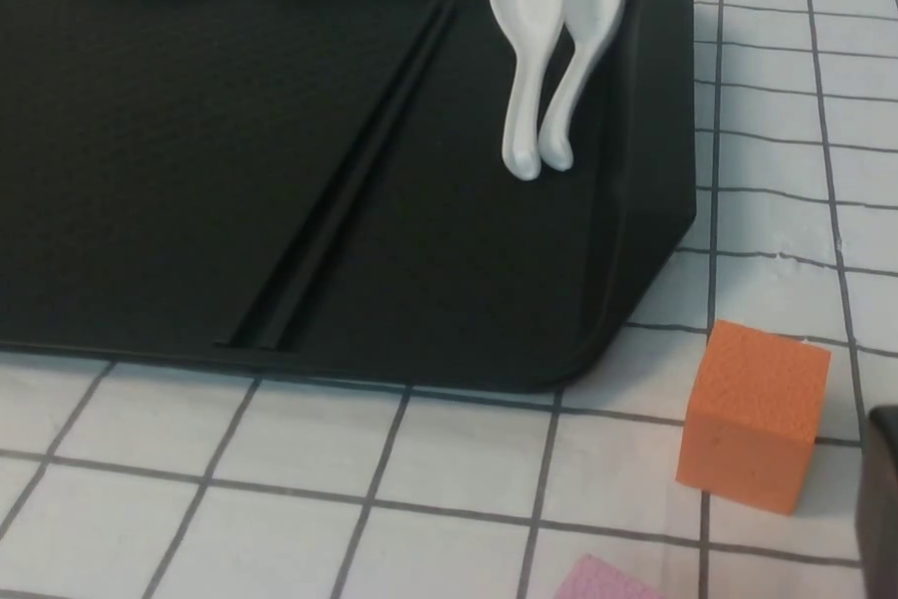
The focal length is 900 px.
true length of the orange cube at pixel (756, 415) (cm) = 4.8
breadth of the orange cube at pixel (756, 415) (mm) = 34
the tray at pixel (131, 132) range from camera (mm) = 377
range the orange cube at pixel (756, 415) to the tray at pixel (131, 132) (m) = 0.286
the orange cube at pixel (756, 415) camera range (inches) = 9.3
